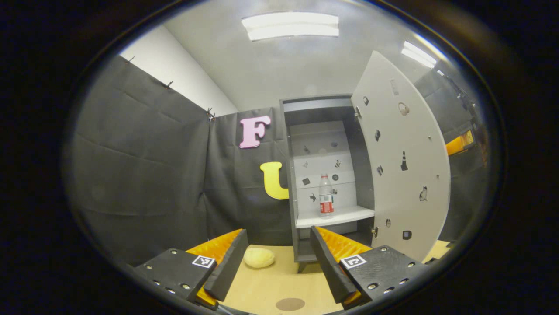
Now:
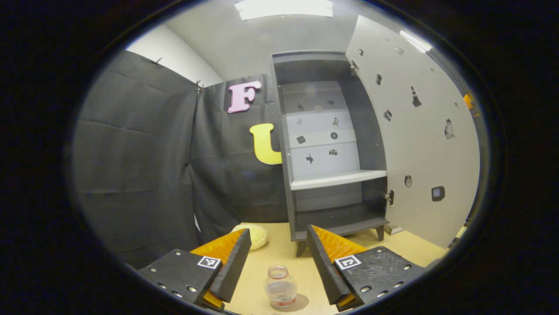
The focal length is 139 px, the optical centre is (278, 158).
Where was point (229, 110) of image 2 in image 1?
[241, 145]
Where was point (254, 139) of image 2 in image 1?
[264, 175]
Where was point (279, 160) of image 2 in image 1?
[286, 195]
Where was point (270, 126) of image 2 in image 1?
[279, 164]
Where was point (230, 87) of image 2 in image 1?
[241, 121]
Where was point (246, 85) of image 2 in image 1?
[257, 120]
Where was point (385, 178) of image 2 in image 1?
[373, 218]
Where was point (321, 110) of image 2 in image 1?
[325, 153]
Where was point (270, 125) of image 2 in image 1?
[278, 164]
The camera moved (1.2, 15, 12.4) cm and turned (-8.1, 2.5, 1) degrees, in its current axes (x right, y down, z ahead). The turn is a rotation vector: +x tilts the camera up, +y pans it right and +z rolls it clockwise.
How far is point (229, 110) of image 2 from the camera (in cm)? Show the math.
Match in image 1: (241, 145)
Lens distortion: too large to triangulate
Estimated depth ~ 101.2 cm
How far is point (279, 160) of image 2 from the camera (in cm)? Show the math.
Match in image 1: (286, 195)
Lens distortion: too large to triangulate
Estimated depth ~ 89.6 cm
